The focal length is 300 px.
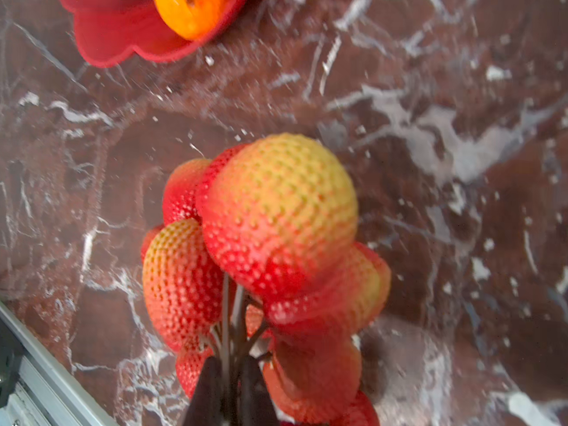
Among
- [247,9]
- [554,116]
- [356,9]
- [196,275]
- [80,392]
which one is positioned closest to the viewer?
[196,275]

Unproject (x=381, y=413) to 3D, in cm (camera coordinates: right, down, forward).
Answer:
(4.8, 9.7, 17.2)

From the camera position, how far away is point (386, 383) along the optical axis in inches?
6.76

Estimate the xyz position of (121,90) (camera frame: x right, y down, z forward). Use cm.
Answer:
(-15.4, -10.8, 25.3)

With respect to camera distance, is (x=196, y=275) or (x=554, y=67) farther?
(x=554, y=67)

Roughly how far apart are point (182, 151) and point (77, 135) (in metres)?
0.145

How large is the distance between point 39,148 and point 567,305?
0.437 m

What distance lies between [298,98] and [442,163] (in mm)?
87

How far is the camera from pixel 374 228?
0.176 meters

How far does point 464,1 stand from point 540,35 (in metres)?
0.036

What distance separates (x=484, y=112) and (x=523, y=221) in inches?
1.98

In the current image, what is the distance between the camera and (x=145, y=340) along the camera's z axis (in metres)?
0.229

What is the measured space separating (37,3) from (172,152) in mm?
311

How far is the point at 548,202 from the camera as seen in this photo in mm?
154

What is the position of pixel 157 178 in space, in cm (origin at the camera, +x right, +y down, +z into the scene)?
(-10.6, -2.7, 23.2)

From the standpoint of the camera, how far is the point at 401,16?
176 millimetres

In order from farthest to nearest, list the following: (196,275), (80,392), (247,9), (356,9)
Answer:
(80,392), (247,9), (356,9), (196,275)

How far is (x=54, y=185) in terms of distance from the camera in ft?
0.926

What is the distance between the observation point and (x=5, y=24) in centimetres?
34.3

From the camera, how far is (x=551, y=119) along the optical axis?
15.5 centimetres

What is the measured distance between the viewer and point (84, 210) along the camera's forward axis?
26.2 centimetres

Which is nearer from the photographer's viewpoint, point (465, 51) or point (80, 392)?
point (465, 51)

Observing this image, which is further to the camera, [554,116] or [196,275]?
[554,116]
